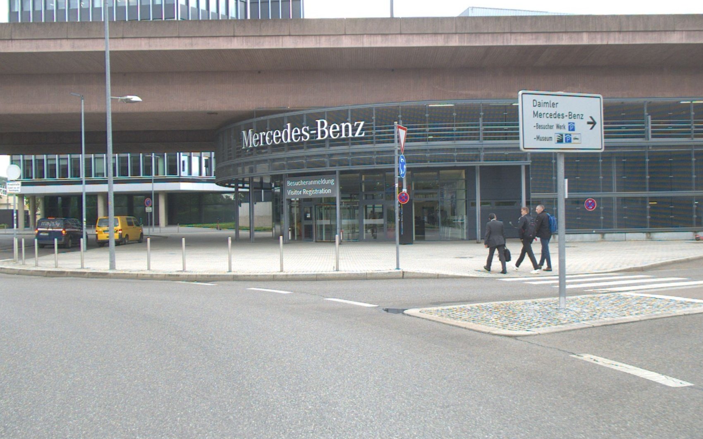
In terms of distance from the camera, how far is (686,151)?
34.9 meters

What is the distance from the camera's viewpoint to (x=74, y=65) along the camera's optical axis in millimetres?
38818

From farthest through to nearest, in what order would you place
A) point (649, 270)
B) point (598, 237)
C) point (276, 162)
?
point (276, 162) > point (598, 237) > point (649, 270)

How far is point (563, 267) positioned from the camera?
1927 cm

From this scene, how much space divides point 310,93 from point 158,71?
361 inches

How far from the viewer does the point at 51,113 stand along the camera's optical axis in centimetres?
4063

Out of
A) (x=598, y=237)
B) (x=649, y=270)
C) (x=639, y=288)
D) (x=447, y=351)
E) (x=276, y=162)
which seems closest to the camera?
(x=447, y=351)

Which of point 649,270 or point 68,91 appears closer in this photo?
point 649,270

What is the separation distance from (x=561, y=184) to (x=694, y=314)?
1002 inches

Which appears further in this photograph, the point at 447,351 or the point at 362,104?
the point at 362,104

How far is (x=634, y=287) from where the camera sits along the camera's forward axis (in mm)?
14000

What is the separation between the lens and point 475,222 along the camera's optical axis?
38.5m

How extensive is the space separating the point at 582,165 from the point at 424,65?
10.9 m

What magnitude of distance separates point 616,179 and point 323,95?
57.0ft

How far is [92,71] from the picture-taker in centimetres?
3986

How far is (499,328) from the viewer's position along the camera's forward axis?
29.8ft

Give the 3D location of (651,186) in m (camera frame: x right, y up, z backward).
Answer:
(15.78, 1.67, -34.83)

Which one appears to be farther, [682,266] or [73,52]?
[73,52]

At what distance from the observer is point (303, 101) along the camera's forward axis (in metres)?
40.2

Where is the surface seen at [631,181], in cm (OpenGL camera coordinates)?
(1472, 190, -3478)

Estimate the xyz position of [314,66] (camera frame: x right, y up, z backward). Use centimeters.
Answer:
(-217, 866, -3958)

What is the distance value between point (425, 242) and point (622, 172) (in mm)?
10928

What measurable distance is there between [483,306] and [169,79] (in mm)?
33258
